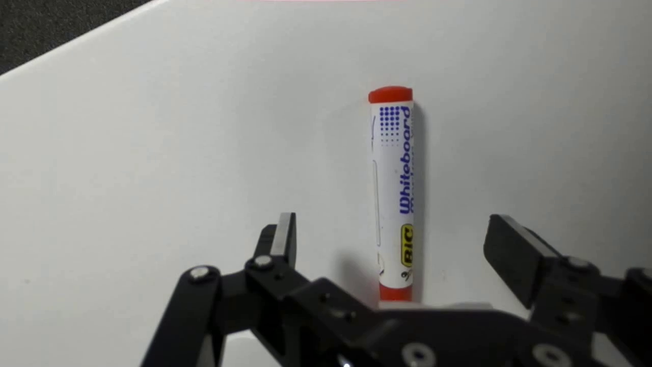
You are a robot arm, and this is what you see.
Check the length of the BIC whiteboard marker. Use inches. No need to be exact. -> about 4 inches
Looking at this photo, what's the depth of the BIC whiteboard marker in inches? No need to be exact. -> about 7 inches
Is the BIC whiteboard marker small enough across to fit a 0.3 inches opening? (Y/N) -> N
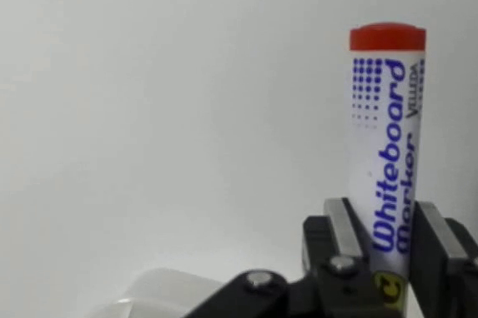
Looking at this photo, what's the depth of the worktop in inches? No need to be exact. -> about 11 inches
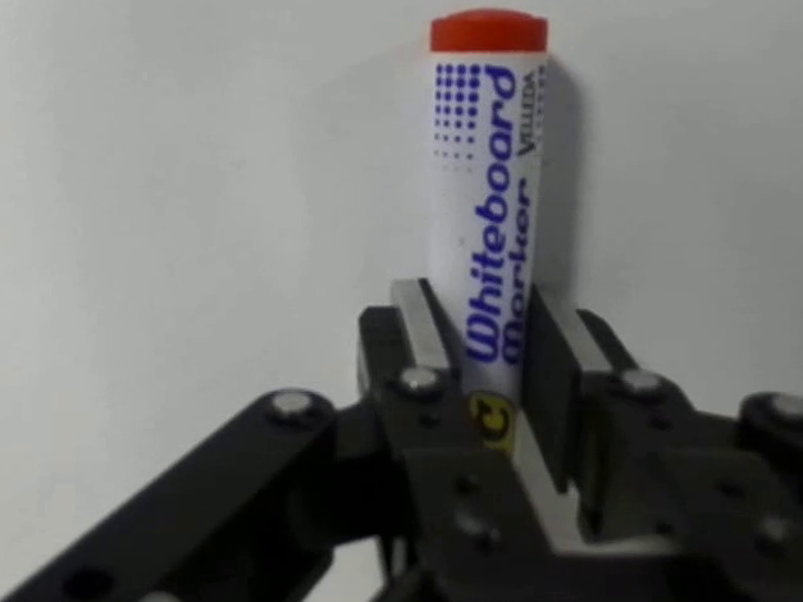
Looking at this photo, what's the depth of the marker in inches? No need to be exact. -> about 6 inches
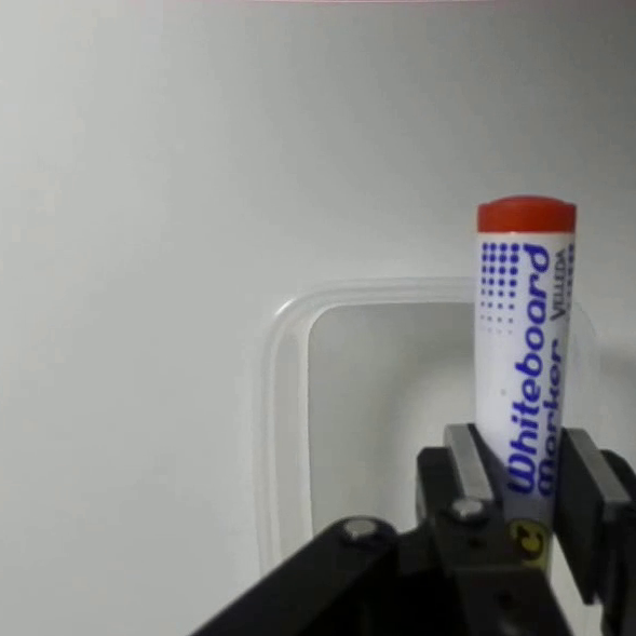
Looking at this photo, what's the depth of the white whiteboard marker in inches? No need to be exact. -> about 6 inches
